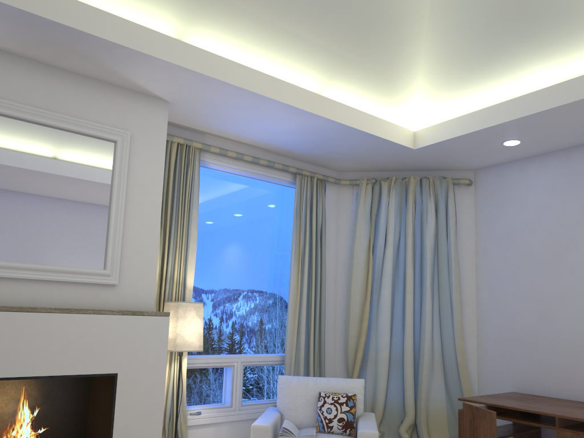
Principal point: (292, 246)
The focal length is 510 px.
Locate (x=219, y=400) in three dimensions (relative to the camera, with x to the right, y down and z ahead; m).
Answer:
(-0.54, 1.16, 3.79)

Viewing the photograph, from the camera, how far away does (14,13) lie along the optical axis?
2387 mm

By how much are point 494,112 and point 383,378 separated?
229 centimetres

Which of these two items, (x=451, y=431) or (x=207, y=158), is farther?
(x=451, y=431)

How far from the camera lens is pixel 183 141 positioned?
145 inches

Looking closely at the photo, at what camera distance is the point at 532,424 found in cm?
315

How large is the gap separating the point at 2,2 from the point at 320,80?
195 centimetres

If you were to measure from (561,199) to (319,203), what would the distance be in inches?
76.1

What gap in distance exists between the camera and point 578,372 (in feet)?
12.1

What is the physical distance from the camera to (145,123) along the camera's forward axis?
10.5 ft

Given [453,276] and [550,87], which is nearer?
[550,87]

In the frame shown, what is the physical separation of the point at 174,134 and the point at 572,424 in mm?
3312

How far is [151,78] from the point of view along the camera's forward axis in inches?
118

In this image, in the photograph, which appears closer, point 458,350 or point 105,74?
point 105,74

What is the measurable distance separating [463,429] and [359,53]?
2597mm

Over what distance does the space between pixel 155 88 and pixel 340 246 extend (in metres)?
2.23

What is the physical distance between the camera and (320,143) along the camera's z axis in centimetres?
400

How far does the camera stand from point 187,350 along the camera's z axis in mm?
3249

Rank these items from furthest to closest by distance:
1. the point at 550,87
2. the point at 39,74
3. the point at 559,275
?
the point at 559,275, the point at 550,87, the point at 39,74

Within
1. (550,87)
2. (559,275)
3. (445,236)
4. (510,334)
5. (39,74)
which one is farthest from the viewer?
(445,236)

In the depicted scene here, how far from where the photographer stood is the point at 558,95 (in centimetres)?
319

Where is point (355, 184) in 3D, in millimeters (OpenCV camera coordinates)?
(585, -567, 4644)

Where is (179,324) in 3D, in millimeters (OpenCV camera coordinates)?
(-721, 503, 3233)
